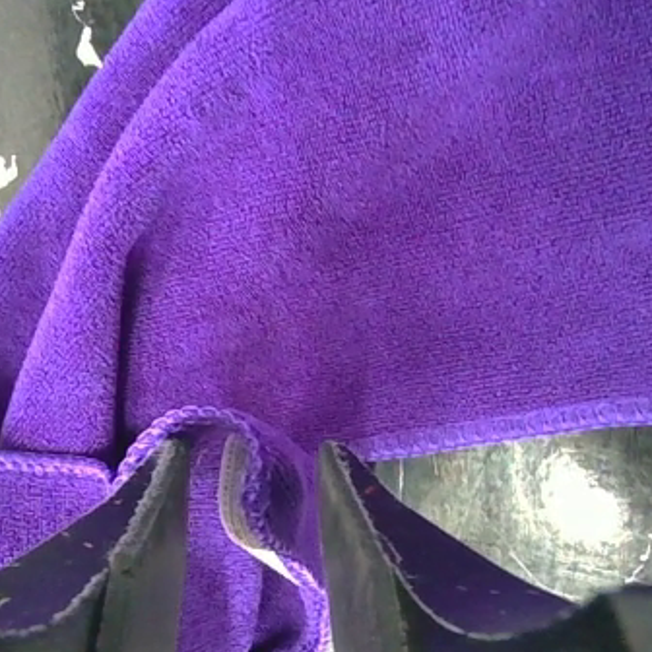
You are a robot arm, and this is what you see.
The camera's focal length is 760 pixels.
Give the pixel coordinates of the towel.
(507, 140)
